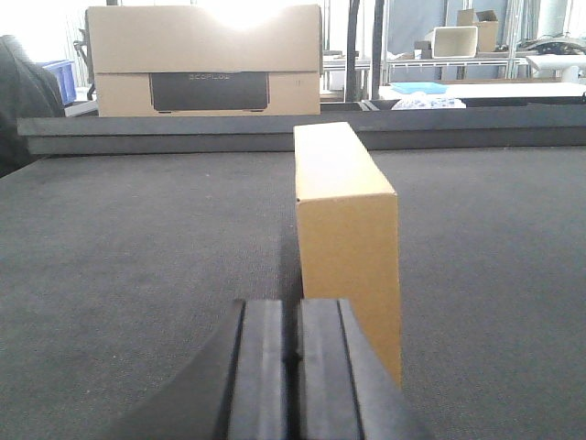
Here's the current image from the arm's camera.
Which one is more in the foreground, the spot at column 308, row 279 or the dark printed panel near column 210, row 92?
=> the spot at column 308, row 279
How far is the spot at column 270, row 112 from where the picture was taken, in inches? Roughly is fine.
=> 38 inches
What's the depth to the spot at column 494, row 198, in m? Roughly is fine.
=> 0.67 metres
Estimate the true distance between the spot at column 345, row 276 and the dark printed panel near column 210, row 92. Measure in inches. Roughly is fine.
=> 31 inches
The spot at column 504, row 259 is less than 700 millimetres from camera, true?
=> yes
